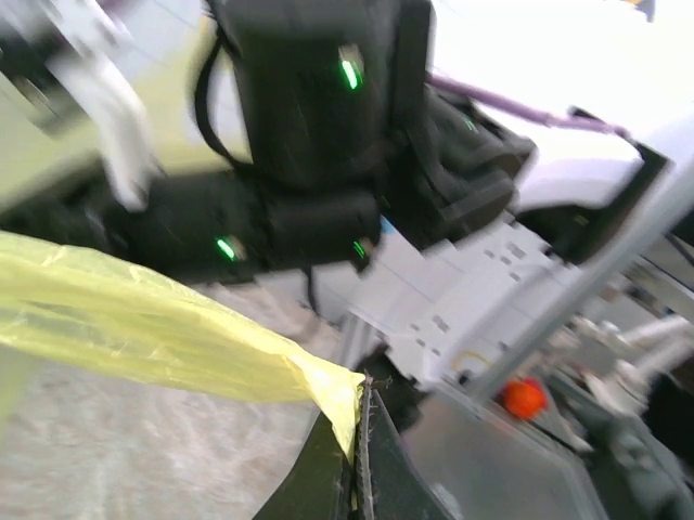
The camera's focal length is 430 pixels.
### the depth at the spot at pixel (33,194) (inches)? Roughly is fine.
6 inches.

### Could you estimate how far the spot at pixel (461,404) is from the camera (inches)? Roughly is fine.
31 inches.

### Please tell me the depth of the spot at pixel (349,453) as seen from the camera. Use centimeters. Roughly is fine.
7 centimeters.

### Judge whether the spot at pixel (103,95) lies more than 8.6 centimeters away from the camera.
Yes.

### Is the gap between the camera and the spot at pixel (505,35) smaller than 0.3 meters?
No.

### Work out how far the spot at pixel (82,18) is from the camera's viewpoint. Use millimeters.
139 millimeters.

